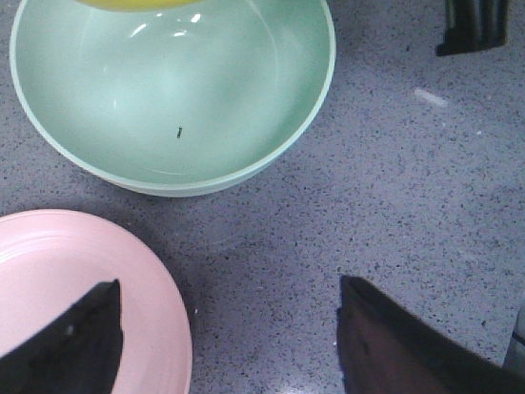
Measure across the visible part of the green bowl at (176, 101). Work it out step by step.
Physical size ≈ 17.8 cm
Opposite edges: (17, 93), (326, 93)
Apparent size = 326 - 17 = 309 px
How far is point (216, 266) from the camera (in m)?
0.34
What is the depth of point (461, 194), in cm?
36.3
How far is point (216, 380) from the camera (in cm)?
31.7
